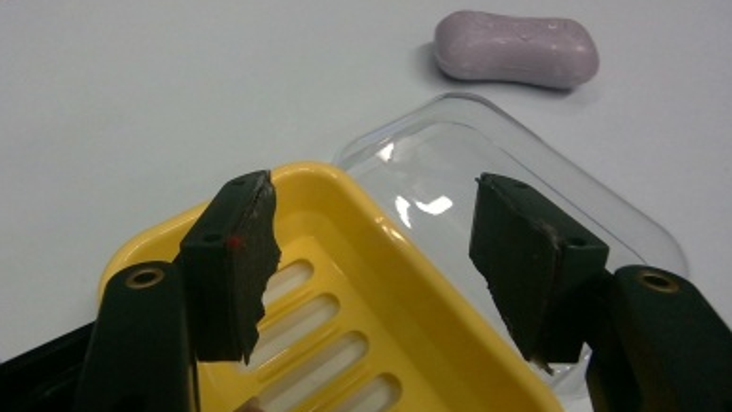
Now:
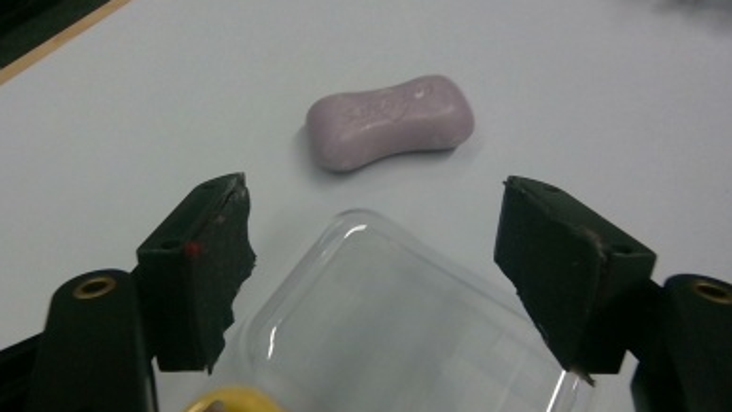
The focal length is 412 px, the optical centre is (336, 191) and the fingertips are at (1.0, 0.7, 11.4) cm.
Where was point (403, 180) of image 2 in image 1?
[513, 102]
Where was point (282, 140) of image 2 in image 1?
[406, 49]
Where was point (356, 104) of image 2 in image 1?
[490, 20]
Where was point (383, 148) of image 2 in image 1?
[504, 62]
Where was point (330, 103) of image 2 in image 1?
[465, 14]
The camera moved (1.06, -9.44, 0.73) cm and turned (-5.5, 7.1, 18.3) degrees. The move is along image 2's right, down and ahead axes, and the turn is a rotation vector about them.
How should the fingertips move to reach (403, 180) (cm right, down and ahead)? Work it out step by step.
Same point in image 1: (513, 102)
Lens distortion: small
Without the rotation = (513, 102) rotated by (5.5, -7.1, -18.3) degrees = (418, 21)
Parallax in y = 21 - 180 = -159 px
Pixels from centre = 21 - 191 = -170 px
Depth = (focal length * move down - pixels from centre * move ahead) / parallax = (412 * (-9.44) - (-170) * 0.73) / (-159) = (-3889.28 - (-124.1)) / (-159) = -3765.18 / (-159) = 23.7 cm
Right of the camera = (x - centre x) * depth / focal length = (403 - 336) * 23.7 / 412 = 3.9 cm
Down from the camera = (y - centre y) * depth / focal length = (180 - 191) * 23.7 / 412 = -0.6 cm
Offset = (right, down, depth) - fingertips = (3.9, -0.6, 23.7) - (1.0, 0.7, 11.4) = (2.9, -1.3, 12.3) cm
Would the fingertips close on that exact spot? no
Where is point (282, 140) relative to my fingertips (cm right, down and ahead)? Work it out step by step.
Same point in image 1: (406, 49)
Lens distortion: small
Without the rotation = (406, 49) rotated by (5.5, -7.1, -18.3) degrees = (301, -3)
Parallax in y = -3 - 140 = -143 px
Pixels from centre = -3 - 191 = -194 px
Depth = (focal length * move down - pixels from centre * move ahead) / parallax = (412 * (-9.44) - (-194) * 0.73) / (-143) = (-3889.28 - (-141.62)) / (-143) = -3747.66 / (-143) = 26.2 cm
Right of the camera = (x - centre x) * depth / focal length = (282 - 336) * 26.2 / 412 = -3.4 cm
Down from the camera = (y - centre y) * depth / focal length = (140 - 191) * 26.2 / 412 = -3.2 cm
Offset = (right, down, depth) - fingertips = (-3.4, -3.2, 26.2) - (1.0, 0.7, 11.4) = (-4.4, -3.9, 14.8) cm
Would the fingertips close on that exact spot? no
